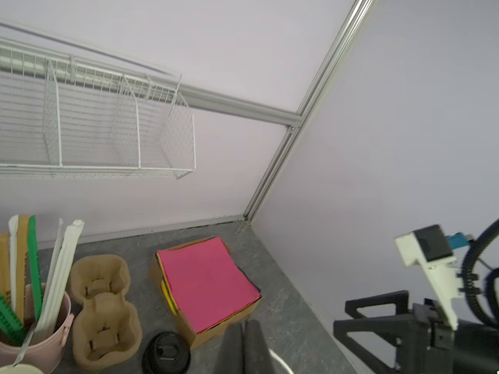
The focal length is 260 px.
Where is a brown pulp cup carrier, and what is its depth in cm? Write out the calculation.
Position in the image: (106, 334)
Opposite edges: (102, 255), (109, 365)
Span in pixels = sqrt((109 - 102)**2 + (365 - 255)**2) = 110 px
Real span ~ 20.9 cm
Distance = focal length * real span / span in pixels = 260 * 20.9 / 110 = 49.4 cm
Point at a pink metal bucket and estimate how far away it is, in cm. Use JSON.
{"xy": [44, 354], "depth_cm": 37.5}
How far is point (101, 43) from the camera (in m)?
0.43
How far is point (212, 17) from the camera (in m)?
0.51
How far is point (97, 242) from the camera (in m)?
0.65
